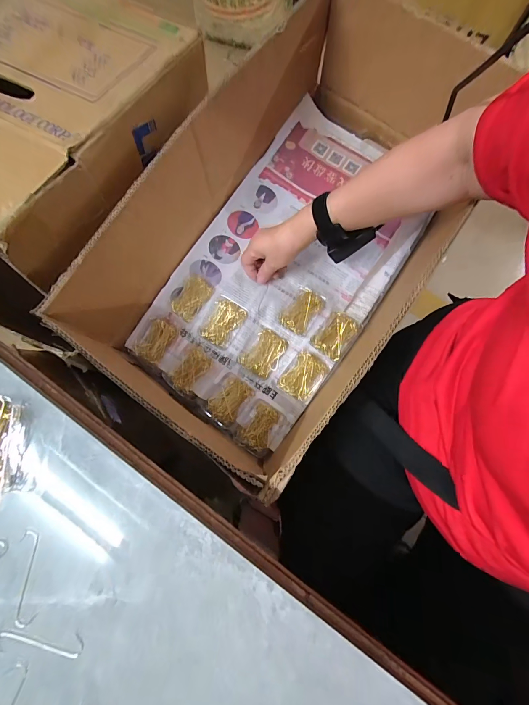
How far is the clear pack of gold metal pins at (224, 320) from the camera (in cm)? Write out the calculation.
Edges: (235, 303), (212, 344)
Real size ≈ 7.7 cm
Apparent size = √((235 - 212)² + (344 - 303)²) = 47 px
Focal length ≈ 320 px
Distance = focal length · real size / apparent size = 320 · 7.7 / 47 = 52.4 cm
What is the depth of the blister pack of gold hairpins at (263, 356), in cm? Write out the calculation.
Edges: (277, 333), (250, 372)
Real size ≈ 7.6 cm
Apparent size = √((277 - 250)² + (372 - 333)²) = 47 px
Distance = focal length · real size / apparent size = 320 · 7.6 / 47 = 51.7 cm
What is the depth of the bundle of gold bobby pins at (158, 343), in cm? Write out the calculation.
Edges: (170, 320), (144, 360)
Real size ≈ 8.0 cm
Apparent size = √((170 - 144)² + (360 - 320)²) = 48 px
Distance = focal length · real size / apparent size = 320 · 8.0 / 48 = 53.3 cm
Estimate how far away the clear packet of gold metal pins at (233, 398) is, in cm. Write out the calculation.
Edges: (242, 380), (214, 421)
Real size ≈ 7.9 cm
Apparent size = √((242 - 214)² + (421 - 380)²) = 50 px
Distance = focal length · real size / apparent size = 320 · 7.9 / 50 = 50.6 cm
